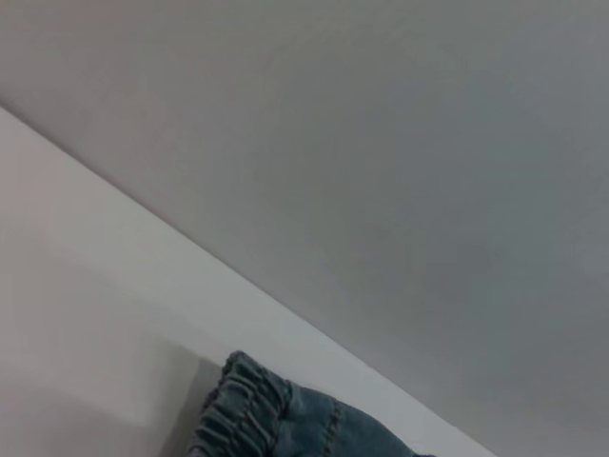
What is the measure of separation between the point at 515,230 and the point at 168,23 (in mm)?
249

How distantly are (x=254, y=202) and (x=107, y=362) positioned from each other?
138mm

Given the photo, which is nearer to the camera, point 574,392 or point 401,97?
point 401,97

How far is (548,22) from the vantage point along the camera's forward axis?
0.297 m

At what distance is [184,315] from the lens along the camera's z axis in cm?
35.0

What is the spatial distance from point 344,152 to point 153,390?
173 millimetres

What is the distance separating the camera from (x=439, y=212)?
377mm

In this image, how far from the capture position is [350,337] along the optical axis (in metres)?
0.459

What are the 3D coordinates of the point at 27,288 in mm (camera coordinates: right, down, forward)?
(-130, 27, 280)

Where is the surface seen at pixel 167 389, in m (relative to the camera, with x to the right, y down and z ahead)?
(-0.069, 0.083, 0.308)

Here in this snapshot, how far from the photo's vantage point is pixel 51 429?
0.248 m

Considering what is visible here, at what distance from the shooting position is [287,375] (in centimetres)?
39.1

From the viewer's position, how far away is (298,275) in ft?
1.369

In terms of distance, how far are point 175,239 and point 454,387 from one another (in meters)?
0.269

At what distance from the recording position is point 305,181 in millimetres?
366

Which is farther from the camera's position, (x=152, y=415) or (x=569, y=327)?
(x=569, y=327)

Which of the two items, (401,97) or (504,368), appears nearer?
(401,97)

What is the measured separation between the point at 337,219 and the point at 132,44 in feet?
0.535

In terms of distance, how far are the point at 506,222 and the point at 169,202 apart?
220mm

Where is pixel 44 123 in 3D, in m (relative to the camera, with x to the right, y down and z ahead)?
(-0.150, -0.064, 0.345)

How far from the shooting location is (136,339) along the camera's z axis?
1.025 feet
